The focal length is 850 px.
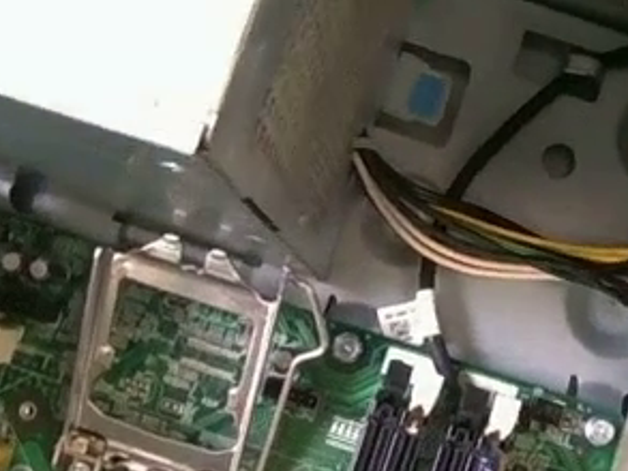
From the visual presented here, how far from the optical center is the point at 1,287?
0.239 meters

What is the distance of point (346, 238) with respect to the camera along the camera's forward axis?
0.243 meters

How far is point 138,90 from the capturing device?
0.310 feet

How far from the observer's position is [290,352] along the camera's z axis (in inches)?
8.71

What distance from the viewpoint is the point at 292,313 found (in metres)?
0.227

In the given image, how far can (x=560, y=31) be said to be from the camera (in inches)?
9.74

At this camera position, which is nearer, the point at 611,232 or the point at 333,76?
the point at 333,76

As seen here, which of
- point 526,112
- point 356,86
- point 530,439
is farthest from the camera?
point 526,112

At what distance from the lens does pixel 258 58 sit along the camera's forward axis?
0.102 m

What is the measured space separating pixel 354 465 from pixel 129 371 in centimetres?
6.6

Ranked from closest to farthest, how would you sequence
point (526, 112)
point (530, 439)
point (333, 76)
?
point (333, 76) < point (530, 439) < point (526, 112)

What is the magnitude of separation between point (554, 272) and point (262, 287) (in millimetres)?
80

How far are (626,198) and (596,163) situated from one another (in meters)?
0.013

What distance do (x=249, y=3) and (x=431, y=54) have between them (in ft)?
0.532

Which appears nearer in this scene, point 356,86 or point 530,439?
point 356,86

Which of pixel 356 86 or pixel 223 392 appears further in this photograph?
pixel 223 392

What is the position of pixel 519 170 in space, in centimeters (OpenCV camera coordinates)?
(5.9, -1.9, 24.0)

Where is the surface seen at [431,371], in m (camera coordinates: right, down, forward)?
(0.030, 0.035, 0.214)

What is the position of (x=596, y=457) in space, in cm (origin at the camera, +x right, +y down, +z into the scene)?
(7.6, 6.0, 21.9)

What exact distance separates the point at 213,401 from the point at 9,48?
14.8 cm

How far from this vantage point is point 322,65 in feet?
0.476

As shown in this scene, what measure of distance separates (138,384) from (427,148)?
0.104 metres

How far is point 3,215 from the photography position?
242 mm
